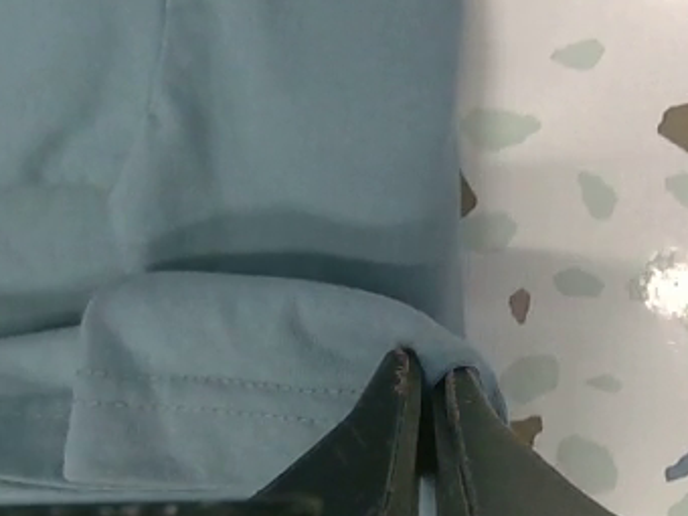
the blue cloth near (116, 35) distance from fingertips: 0.10 m
